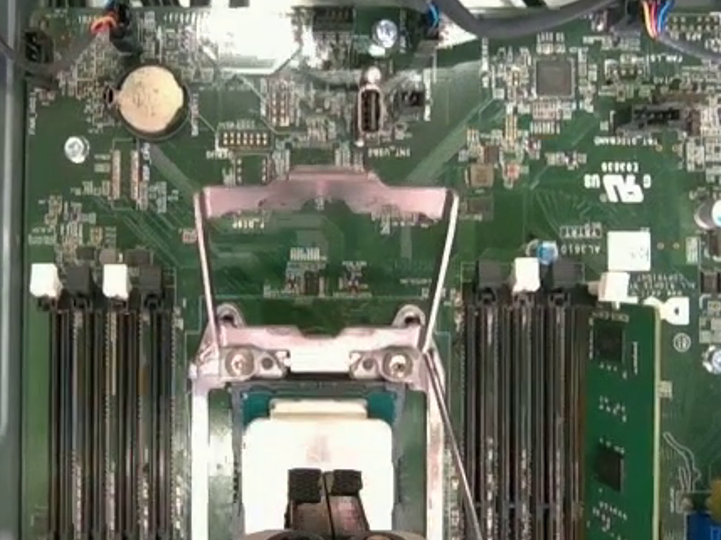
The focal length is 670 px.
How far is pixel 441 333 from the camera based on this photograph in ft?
0.675

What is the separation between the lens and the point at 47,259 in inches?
7.65

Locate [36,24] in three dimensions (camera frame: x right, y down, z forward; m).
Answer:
(-0.100, -0.076, 0.193)

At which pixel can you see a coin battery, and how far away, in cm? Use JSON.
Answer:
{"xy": [152, 98], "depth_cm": 19.1}

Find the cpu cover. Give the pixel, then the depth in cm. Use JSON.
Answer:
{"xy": [325, 187], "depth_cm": 20.1}

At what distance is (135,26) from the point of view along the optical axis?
195 millimetres

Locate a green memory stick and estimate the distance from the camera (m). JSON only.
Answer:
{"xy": [619, 455], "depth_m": 0.188}

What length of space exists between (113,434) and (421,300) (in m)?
0.101

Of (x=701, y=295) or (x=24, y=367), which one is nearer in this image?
(x=24, y=367)

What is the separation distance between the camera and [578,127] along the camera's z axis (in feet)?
0.686

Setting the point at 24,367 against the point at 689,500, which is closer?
the point at 24,367

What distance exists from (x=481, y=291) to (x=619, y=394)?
4.6 centimetres

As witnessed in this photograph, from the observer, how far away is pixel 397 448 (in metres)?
0.201

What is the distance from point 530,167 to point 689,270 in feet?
0.188

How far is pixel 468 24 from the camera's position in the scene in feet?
0.611

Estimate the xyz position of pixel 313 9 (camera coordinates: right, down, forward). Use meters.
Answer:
(-0.014, -0.080, 0.201)

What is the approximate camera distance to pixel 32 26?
192 mm

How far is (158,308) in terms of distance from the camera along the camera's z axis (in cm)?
19.2

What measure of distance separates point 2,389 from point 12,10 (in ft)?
0.369
